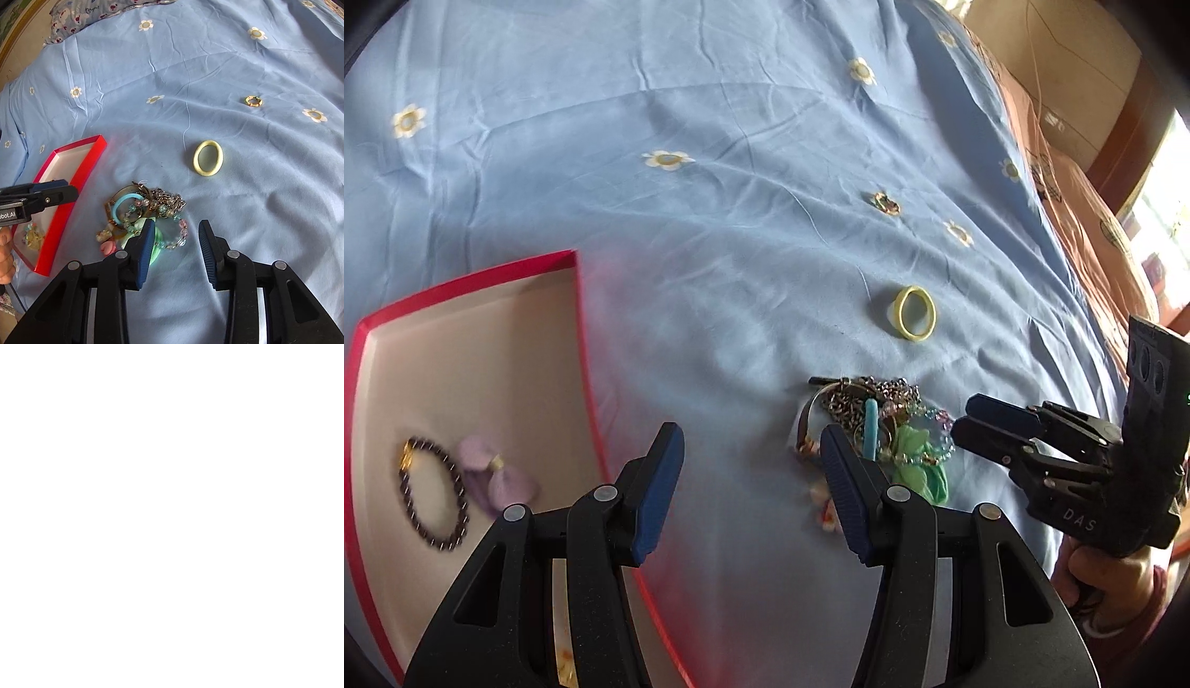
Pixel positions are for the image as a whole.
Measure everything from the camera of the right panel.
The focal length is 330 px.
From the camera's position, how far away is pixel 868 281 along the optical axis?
0.220 meters

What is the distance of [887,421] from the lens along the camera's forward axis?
173mm

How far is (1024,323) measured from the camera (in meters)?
0.252

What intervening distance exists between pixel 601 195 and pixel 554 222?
4.6 centimetres

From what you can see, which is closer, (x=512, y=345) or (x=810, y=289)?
(x=512, y=345)

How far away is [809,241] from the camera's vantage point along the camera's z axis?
0.767ft

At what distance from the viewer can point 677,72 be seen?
0.267 metres

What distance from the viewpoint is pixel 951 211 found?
1.154 ft

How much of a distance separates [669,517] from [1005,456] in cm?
17.3

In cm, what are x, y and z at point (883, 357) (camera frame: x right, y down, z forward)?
(8.7, 0.6, 20.5)

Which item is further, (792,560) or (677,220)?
(677,220)

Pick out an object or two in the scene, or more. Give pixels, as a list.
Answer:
- red box (580, 370)
- purple tie (496, 479)
- dark bead bracelet (435, 498)

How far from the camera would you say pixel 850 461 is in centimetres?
9.0

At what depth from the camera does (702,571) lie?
0.406 feet

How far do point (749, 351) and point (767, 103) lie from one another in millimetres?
317

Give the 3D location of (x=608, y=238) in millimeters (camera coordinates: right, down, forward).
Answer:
(-100, -77, 203)

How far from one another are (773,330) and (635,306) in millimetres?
87

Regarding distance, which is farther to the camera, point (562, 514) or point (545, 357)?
point (545, 357)
